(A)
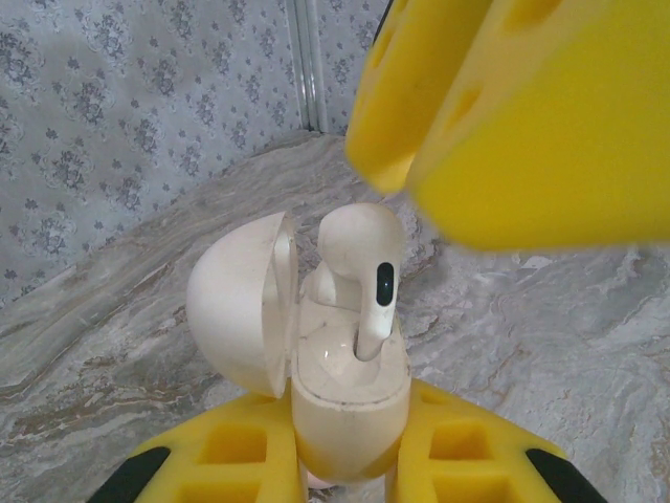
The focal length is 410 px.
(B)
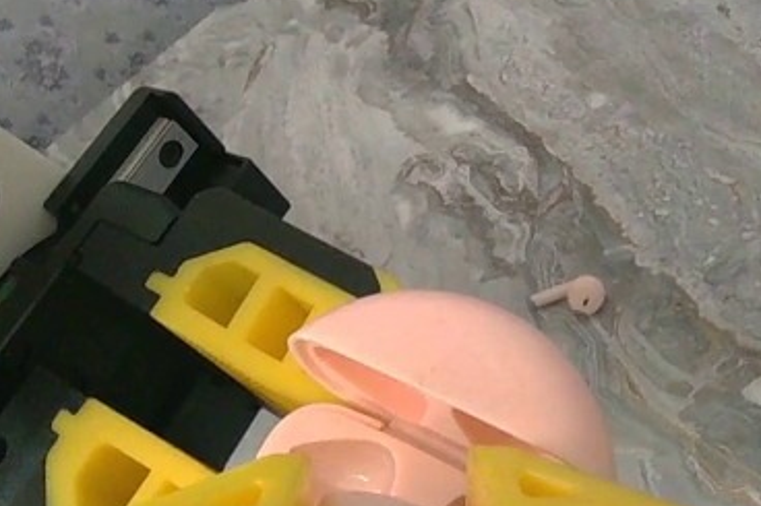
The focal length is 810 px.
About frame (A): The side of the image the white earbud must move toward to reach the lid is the left.
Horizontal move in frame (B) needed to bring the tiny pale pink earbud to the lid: left.
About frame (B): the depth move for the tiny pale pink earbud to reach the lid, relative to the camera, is closer
